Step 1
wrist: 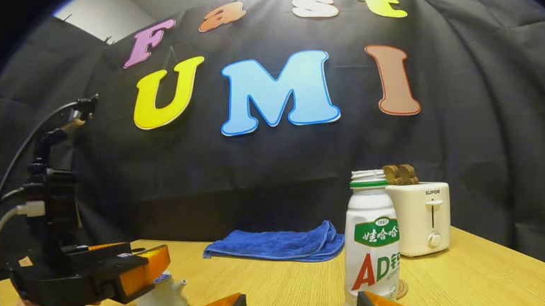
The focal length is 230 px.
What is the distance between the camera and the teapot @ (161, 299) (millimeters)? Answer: 180mm
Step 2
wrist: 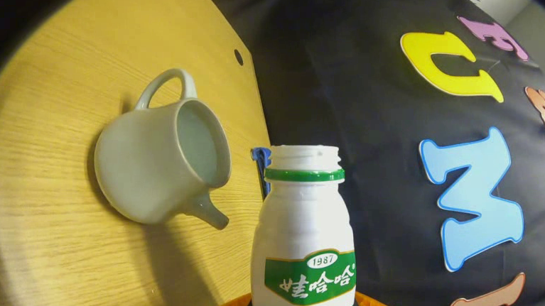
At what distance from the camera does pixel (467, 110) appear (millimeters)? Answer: 361mm
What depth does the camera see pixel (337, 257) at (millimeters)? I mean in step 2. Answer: 74mm
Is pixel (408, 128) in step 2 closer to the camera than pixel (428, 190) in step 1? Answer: Nope
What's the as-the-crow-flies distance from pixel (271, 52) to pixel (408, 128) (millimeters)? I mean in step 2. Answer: 406mm
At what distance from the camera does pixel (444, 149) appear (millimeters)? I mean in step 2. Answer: 359mm
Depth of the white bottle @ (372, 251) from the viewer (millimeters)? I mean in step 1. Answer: 144mm
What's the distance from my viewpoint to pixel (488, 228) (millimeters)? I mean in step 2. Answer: 287mm
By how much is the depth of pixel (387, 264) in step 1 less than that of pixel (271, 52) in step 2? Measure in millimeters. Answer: 420mm
